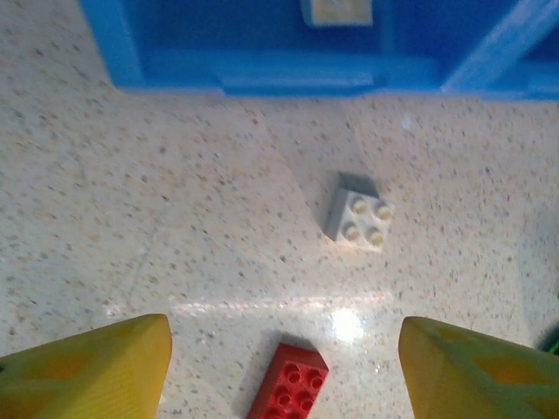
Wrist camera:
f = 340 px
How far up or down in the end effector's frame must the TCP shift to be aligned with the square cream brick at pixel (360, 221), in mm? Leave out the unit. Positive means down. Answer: 24
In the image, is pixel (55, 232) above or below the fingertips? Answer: above
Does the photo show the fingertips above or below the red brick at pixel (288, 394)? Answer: above
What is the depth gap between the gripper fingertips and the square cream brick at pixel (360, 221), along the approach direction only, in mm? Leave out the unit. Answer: 108
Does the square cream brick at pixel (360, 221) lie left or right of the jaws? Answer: right
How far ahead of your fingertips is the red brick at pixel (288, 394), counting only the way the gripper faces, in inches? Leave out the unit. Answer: 2.7
